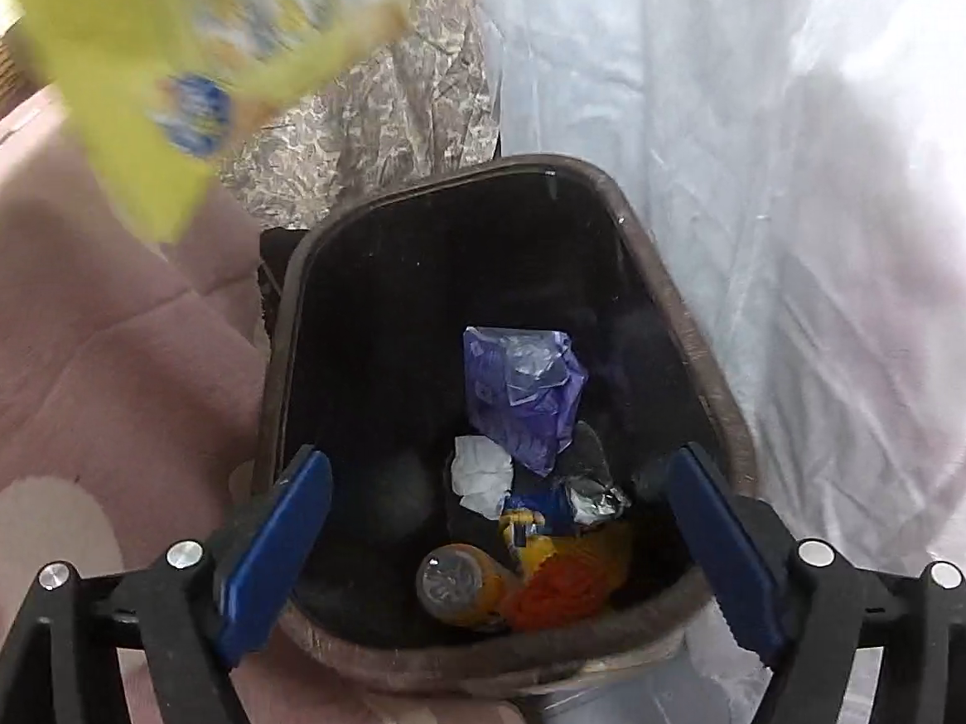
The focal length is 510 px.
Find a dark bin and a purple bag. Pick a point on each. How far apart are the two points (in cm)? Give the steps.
Dark bin: at (524, 240), depth: about 37.6 cm
Purple bag: at (524, 374), depth: about 42.3 cm
Gap across the image: about 10.5 cm
Depth gap = 42.3 - 37.6 = 4.7 cm
Straight-line distance = sqrt(gap across the image^2 + depth gap^2) = sqrt(10.5^2 + 4.7^2) = 11.5 cm
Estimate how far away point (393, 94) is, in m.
0.688
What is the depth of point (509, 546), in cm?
39.2
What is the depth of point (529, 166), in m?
0.336
